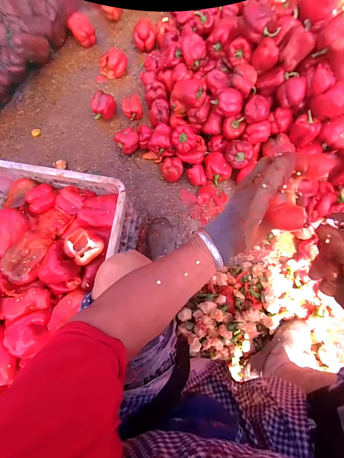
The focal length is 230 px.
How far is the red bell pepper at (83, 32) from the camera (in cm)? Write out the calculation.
Edge pixels: (73, 13), (92, 45)
Actual size ≈ 16.1 cm
Apparent size = √((92 - 73)² + (45 - 13)²) = 37 px
Depth = focal length × actual size / apparent size = 230 × 16.1 / 37 = 100.1 cm
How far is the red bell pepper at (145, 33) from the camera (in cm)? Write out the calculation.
Edge pixels: (144, 17), (144, 52)
Actual size ≈ 14.5 cm
Apparent size = 52 - 17 = 35 px
Depth = focal length × actual size / apparent size = 230 × 14.5 / 35 = 95.3 cm
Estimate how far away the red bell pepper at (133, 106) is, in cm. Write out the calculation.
Edge pixels: (132, 94), (132, 121)
Actual size ≈ 10.3 cm
Apparent size = 121 - 94 = 27 px
Depth = focal length × actual size / apparent size = 230 × 10.3 / 27 = 87.7 cm
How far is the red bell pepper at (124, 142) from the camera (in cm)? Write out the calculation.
Edge pixels: (120, 130), (135, 151)
Actual size ≈ 9.5 cm
Apparent size = √((135 - 120)² + (151 - 130)²) = 26 px
Depth = focal length × actual size / apparent size = 230 × 9.5 / 26 = 84.0 cm
